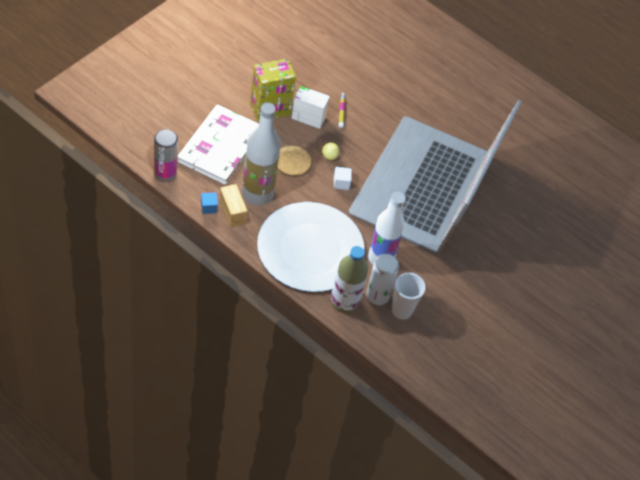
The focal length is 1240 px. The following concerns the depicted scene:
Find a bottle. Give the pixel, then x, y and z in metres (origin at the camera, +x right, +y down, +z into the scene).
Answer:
[261,159], at (-0.129, -0.178, 2.746)

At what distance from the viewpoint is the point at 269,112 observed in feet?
8.715

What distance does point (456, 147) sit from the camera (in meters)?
3.040

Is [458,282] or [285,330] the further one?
[458,282]

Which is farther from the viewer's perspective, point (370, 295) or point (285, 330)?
point (370, 295)

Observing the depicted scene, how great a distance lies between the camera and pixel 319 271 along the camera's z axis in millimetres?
2797

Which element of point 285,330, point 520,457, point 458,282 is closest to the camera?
point 285,330

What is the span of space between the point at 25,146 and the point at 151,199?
1.567m

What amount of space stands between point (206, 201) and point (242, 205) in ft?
0.280

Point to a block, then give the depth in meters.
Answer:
[342,178], 2.915 meters

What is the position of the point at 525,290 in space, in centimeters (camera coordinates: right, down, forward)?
(46.9, 11.5, 283.7)

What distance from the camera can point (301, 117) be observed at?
9.947 feet

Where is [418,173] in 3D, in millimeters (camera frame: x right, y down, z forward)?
(236, -159, 2979)

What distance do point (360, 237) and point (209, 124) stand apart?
468 millimetres

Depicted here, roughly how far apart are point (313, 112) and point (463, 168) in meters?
0.386

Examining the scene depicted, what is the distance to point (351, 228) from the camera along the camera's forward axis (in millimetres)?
2864

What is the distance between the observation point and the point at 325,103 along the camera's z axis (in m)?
2.985

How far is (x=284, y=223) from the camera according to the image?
9.365 ft

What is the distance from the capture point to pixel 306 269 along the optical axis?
9.173ft
